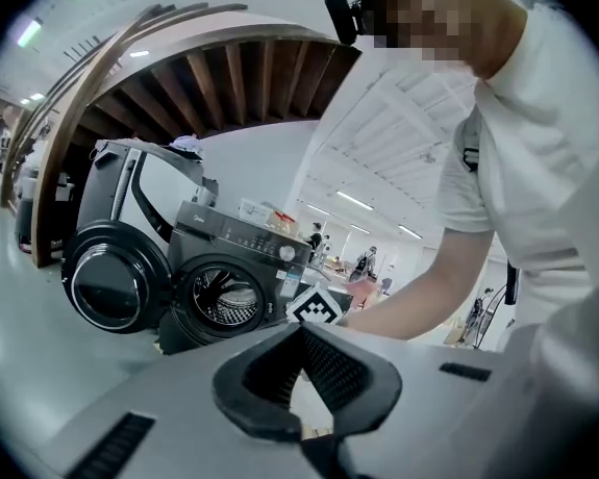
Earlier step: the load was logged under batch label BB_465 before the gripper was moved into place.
Which has the lower depth value, the surface at (420, 270) or the surface at (358, 246)? Answer: The surface at (420, 270)
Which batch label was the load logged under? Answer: The load was logged under batch label BB_465.
Camera distance of the machine at (236, 284)? Say it as you would aloud. Answer: One hundred five centimetres
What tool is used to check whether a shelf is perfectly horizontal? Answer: A spirit level
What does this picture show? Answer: A fisheye view over a black gripper shows a person in a white shirt near dark front-loading laundry machines, with a curved staircase behind them in a bright, white-ceilinged room.
What's the camera depth reading for the surface at (421, 240)? Say it as you would aloud. Answer: Four hundred forty-eight centimetres
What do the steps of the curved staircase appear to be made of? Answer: Brown wood
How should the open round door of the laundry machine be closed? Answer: Swing it gently on its hinge, then press until it latches
Which one is closer to the lens, the surface at (403, 241) or the surface at (423, 210), in this image? Answer: The surface at (423, 210)
